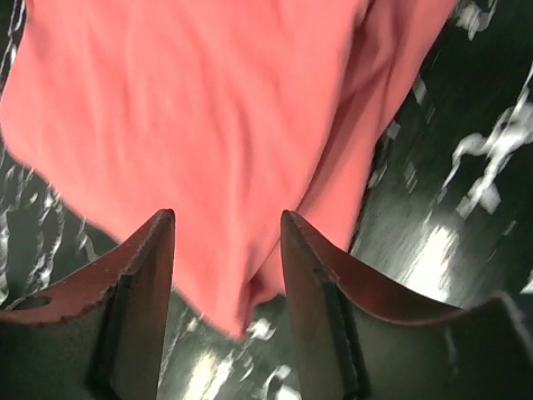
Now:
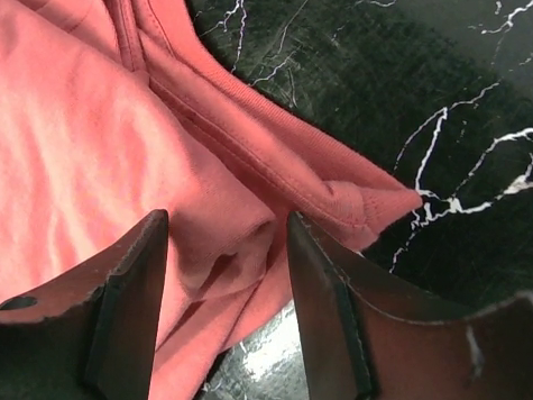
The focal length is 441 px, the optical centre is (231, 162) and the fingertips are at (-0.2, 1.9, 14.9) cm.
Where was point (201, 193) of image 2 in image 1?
out of view
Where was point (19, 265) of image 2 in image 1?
[203, 124]
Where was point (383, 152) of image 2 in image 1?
out of view
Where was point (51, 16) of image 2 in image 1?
out of view
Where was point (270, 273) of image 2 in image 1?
[402, 43]
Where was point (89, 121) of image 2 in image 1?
out of view
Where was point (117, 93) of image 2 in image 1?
out of view
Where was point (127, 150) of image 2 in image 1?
out of view
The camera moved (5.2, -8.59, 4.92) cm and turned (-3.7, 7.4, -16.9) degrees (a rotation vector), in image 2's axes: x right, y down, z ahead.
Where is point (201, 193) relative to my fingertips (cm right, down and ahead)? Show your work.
Match in image 1: out of view, so can't triangulate
Estimated depth ≈ 14.4 cm
Right of the camera = (x - centre x) × depth / focal length = (201 - 231) × 14.4 / 441 = -1.0 cm
Down from the camera = (y - centre y) × depth / focal length = (193 - 162) × 14.4 / 441 = 1.0 cm
Offset = (right, down, depth) - fingertips = (-1.0, 1.0, 14.4) - (-0.2, 1.9, 14.9) = (-0.8, -0.9, -0.5) cm
Would the fingertips close on that exact spot? yes
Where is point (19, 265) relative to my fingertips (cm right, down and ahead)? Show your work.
Match in image 1: (203, 124)
Lens distortion: small
Corrected for the turn = (203, 124) rotated by (3.7, -7.4, 16.9) degrees = (162, 80)
Disparity in y = 80 - 265 = -185 px
Pixels from centre = 80 - 162 = -82 px
Depth = (focal length × move down - pixels from centre × move ahead) / disparity = (441 × (-8.59) - (-82) × 4.92) / (-185) = (-3788.19 - (-403.44)) / (-185) = -3384.75 / (-185) = 18.3 cm
Right of the camera = (x - centre x) × depth / focal length = (19 - 231) × 18.3 / 441 = -8.8 cm
Down from the camera = (y - centre y) × depth / focal length = (265 - 162) × 18.3 / 441 = 4.3 cm
Offset = (right, down, depth) - fingertips = (-8.8, 4.3, 18.3) - (-0.2, 1.9, 14.9) = (-8.6, 2.4, 3.4) cm
Would the fingertips close on that exact spot? no
